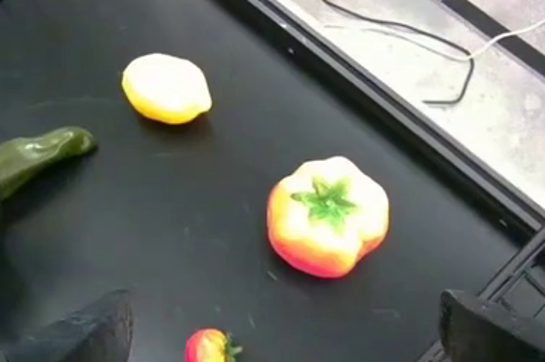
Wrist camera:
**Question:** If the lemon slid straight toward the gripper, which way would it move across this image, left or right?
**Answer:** right

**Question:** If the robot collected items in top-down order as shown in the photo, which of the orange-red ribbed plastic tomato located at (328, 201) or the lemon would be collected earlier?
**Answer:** the lemon

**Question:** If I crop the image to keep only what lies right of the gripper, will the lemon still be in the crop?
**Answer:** no

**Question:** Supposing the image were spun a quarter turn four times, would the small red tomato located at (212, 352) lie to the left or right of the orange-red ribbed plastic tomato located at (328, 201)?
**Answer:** left

